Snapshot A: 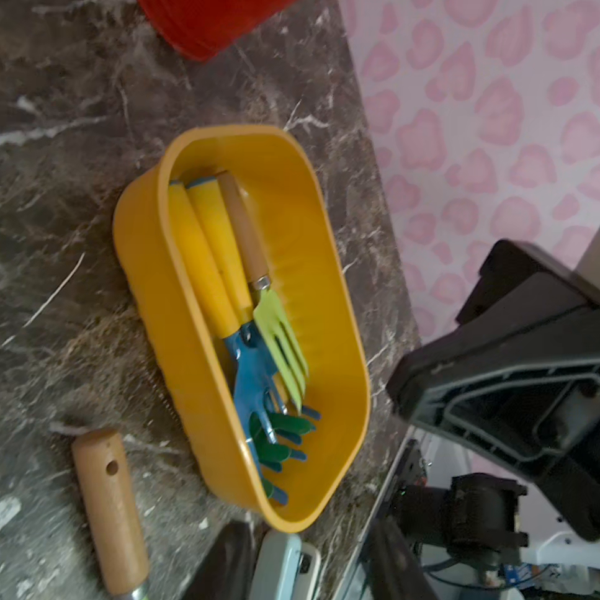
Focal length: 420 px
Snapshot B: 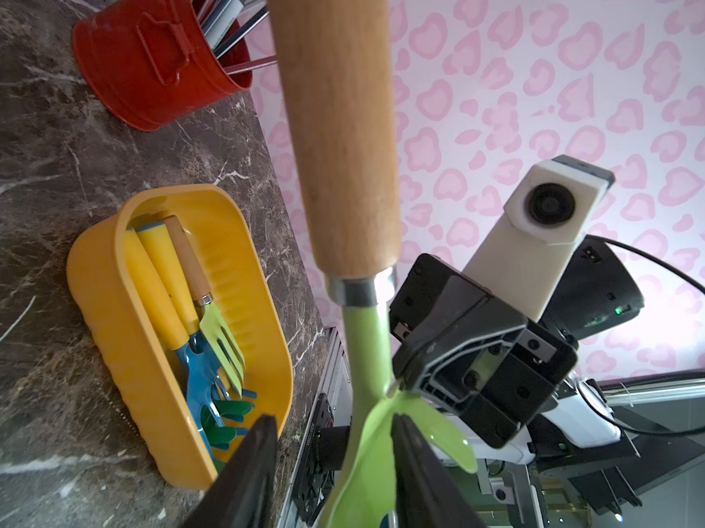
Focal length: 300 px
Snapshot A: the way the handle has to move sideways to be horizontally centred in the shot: right.
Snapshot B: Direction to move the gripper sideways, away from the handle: right.
